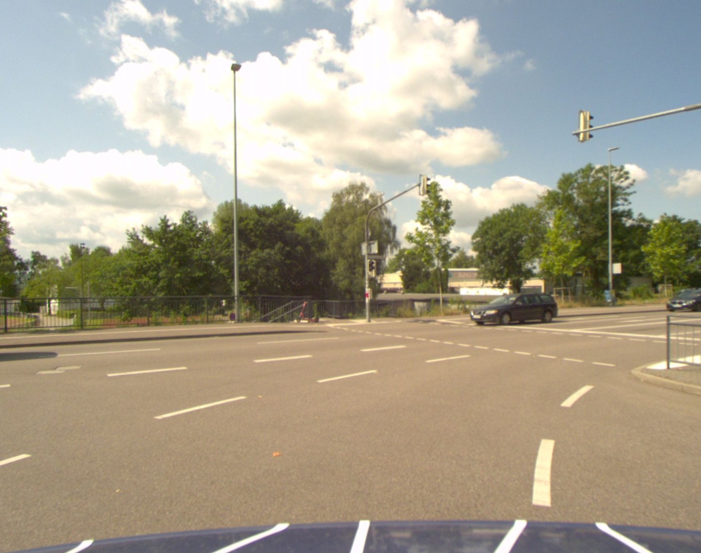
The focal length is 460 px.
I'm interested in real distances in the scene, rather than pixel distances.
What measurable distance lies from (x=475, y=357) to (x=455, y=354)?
692 mm

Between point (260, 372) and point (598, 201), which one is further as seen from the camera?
point (598, 201)

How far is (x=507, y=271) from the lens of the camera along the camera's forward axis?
61752 millimetres

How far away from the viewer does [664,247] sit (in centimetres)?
4114

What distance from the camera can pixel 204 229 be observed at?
164 feet

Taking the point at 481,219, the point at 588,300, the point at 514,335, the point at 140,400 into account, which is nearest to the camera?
the point at 140,400

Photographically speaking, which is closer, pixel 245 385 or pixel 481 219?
pixel 245 385

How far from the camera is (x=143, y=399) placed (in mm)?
7550

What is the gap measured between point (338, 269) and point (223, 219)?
14.0m

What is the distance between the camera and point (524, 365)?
10.0 metres

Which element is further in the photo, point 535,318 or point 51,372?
point 535,318

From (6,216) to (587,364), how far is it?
21.9m

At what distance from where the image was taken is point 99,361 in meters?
12.1

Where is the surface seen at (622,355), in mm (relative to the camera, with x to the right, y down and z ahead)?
(6889, 1982, 11391)

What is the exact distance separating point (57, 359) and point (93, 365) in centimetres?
200

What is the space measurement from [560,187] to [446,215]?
31597mm

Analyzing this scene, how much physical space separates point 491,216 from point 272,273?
31.9 metres

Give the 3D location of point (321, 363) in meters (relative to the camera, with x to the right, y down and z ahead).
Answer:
(-0.69, 2.11, 11.23)

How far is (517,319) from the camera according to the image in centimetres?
2133

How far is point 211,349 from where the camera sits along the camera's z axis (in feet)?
46.7

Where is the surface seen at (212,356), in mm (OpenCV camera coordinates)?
(-3744, 2203, 12749)

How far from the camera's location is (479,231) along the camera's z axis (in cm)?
6589

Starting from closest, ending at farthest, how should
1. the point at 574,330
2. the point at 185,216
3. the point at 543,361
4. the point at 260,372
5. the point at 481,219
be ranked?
the point at 260,372
the point at 543,361
the point at 574,330
the point at 185,216
the point at 481,219
